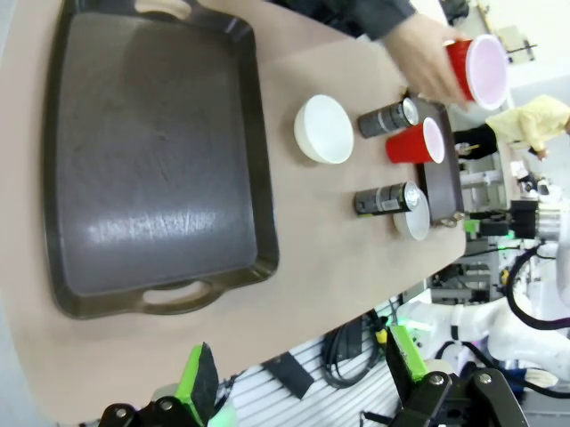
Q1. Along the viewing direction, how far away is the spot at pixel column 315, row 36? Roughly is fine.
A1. 58 centimeters.

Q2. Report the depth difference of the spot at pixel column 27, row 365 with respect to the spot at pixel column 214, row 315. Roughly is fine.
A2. -16 centimeters.

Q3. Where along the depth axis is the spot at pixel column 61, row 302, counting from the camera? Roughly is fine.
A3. 27 centimeters.

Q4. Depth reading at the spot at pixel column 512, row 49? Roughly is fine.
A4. 332 centimeters.

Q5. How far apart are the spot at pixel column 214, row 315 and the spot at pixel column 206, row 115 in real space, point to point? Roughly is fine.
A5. 27 centimeters.

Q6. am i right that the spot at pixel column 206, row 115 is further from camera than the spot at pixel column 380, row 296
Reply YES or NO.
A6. NO.

